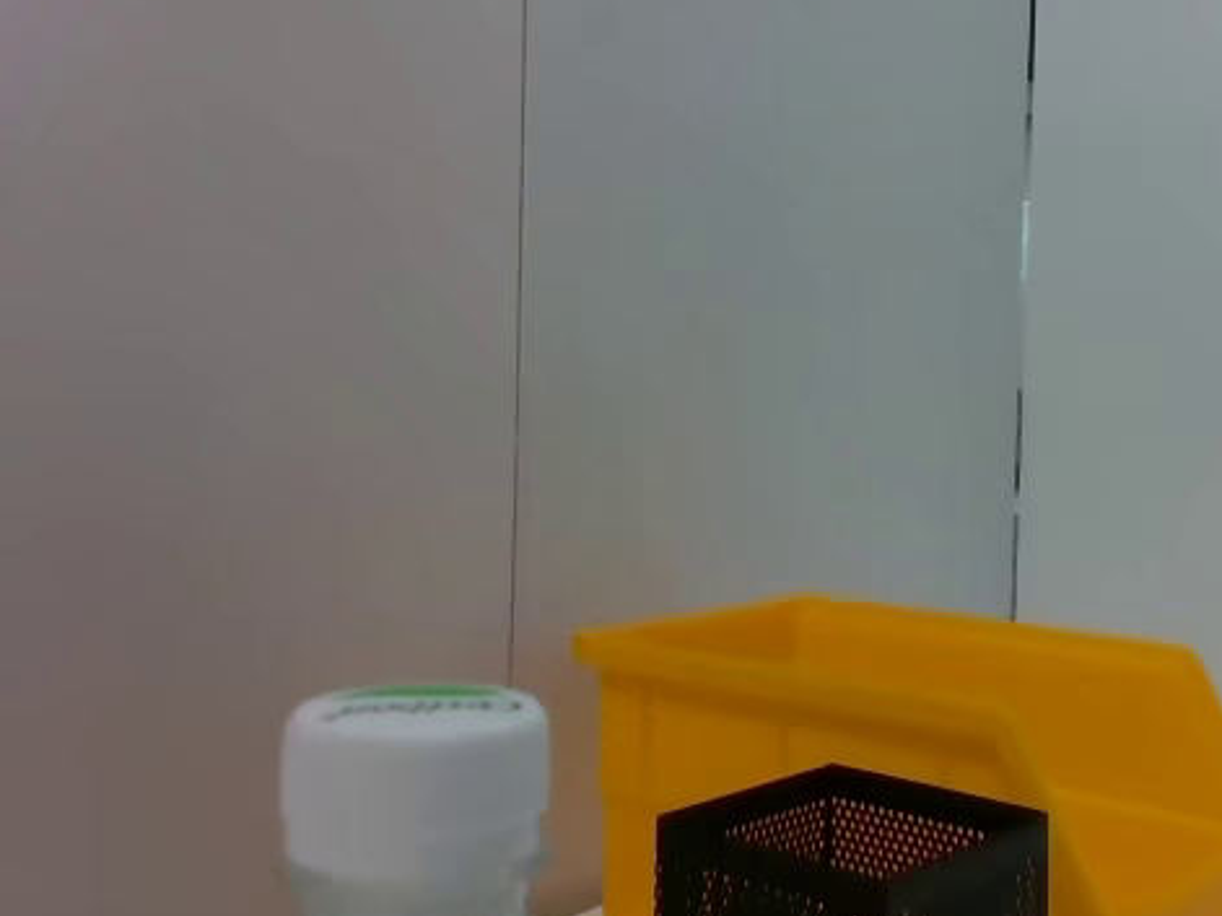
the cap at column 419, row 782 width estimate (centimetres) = 3.2
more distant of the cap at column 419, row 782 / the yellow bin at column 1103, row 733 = yellow bin
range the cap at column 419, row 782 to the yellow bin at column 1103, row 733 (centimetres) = 44.0
